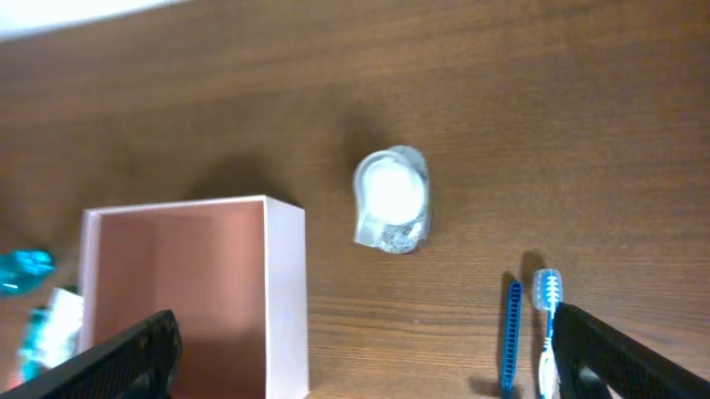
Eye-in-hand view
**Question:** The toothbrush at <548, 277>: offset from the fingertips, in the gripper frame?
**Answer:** 169 millimeters right / 119 millimeters down / 182 millimeters forward

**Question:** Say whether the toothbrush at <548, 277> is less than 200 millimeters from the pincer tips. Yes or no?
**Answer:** no

